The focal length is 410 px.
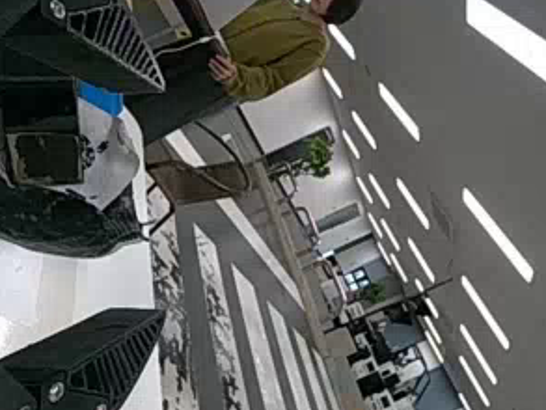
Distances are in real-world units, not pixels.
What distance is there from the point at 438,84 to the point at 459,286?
3.689 m

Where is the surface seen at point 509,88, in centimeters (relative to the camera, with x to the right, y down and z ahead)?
(179.8, -88.7, 289.4)

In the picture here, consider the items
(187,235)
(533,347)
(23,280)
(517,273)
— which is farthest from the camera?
(533,347)

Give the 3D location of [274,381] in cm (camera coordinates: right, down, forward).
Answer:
(2.5, 155.7, 360.7)

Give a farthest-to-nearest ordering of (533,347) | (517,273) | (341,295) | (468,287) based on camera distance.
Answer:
(341,295), (468,287), (533,347), (517,273)

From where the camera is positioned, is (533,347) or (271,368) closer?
(271,368)

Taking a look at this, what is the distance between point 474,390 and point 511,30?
802.1cm

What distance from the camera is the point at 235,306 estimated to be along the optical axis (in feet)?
11.599

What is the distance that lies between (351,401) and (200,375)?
201.88 inches

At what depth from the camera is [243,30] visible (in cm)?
176.1

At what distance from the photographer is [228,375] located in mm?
2721

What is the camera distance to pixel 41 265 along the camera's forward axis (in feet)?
1.452

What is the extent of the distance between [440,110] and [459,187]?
3.436 feet

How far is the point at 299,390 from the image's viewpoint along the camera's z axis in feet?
13.940

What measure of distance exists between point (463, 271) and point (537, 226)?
293.3cm

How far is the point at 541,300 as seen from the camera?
3969 millimetres

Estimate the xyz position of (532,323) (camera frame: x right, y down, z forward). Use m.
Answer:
(3.007, 1.380, 4.439)

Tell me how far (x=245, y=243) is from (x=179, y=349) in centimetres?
263.4

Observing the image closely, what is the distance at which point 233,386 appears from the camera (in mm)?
2725

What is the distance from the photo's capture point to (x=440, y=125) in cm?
448.9

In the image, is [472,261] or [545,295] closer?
[545,295]

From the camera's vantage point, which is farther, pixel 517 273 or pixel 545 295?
pixel 517 273

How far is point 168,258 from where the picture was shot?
2.697 meters
